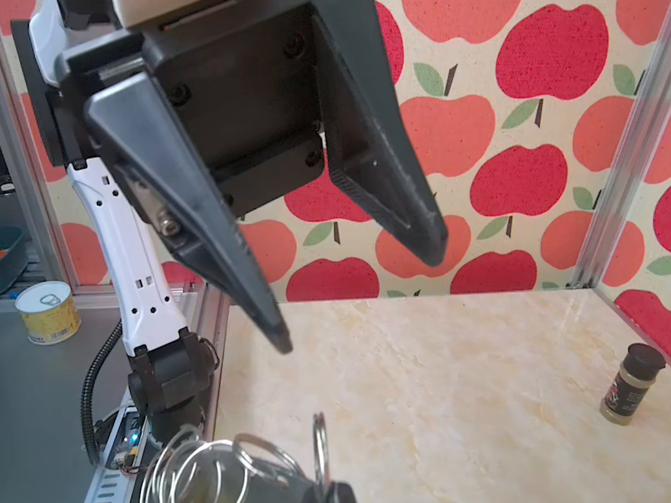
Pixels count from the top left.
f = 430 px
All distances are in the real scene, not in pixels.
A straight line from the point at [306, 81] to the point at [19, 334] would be 0.749 m long.
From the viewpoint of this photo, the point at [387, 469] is 0.523 m away.
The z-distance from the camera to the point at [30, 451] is 0.518 m.
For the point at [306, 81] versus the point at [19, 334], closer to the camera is the point at [306, 81].
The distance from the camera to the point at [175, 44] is 0.129 m.
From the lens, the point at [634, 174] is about 0.802 m away.
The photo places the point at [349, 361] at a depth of 0.675 m.
